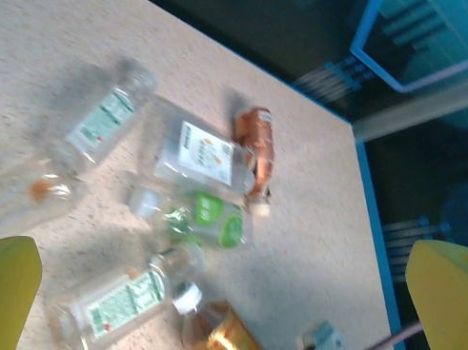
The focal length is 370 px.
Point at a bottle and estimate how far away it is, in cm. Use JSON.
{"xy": [91, 316], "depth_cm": 30.4}
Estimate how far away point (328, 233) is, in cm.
69.2
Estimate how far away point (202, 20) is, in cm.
64.8
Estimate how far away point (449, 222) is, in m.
0.764
